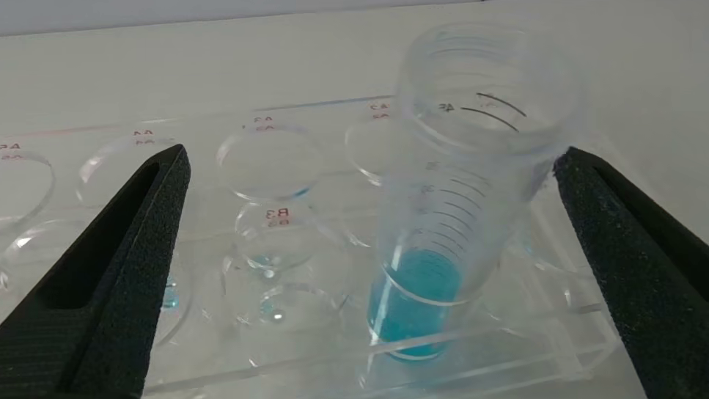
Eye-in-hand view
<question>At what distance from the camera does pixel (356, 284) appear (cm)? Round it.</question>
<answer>20</answer>
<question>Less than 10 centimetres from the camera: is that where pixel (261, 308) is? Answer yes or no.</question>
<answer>No</answer>
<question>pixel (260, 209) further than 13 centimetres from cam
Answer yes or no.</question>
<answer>Yes</answer>
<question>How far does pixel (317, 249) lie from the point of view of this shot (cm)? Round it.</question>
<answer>21</answer>
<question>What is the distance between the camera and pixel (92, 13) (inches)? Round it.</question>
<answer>12</answer>
